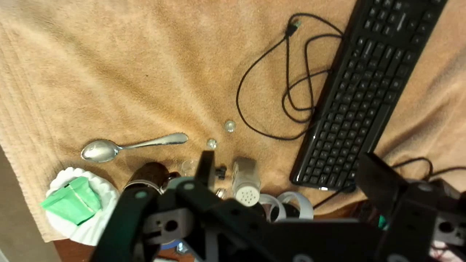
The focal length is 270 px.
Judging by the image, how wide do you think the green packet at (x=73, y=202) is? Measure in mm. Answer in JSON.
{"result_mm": 80}

